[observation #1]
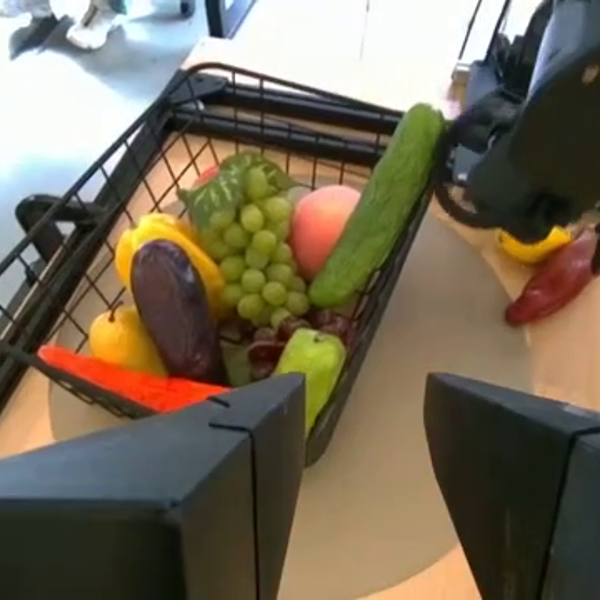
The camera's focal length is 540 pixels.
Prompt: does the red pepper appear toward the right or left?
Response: Right.

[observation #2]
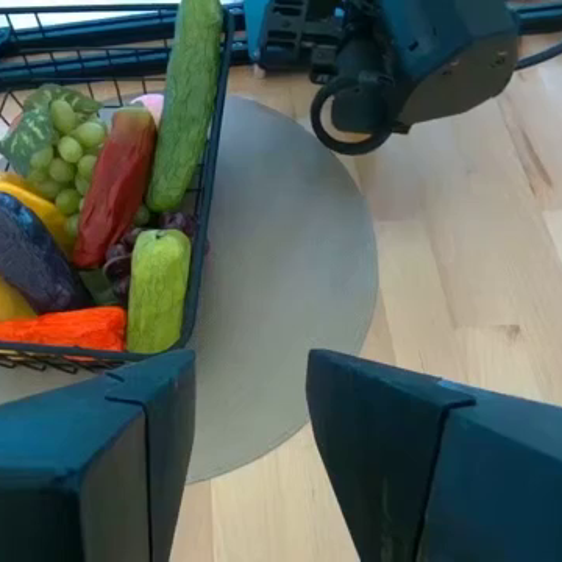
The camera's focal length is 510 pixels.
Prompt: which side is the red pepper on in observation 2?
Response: Left.

